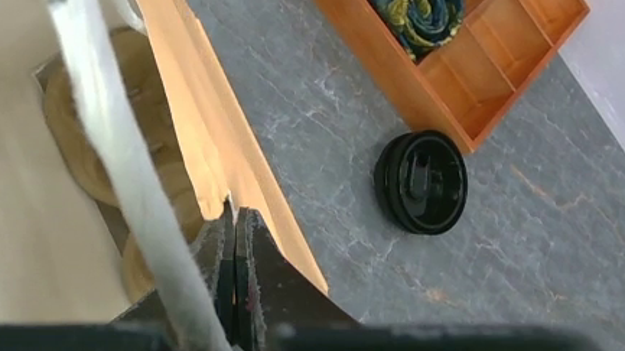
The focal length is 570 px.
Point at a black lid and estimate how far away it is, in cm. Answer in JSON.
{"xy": [422, 178], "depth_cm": 49.7}
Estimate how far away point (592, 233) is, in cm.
60.2
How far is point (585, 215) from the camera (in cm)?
60.4
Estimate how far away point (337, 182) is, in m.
0.486
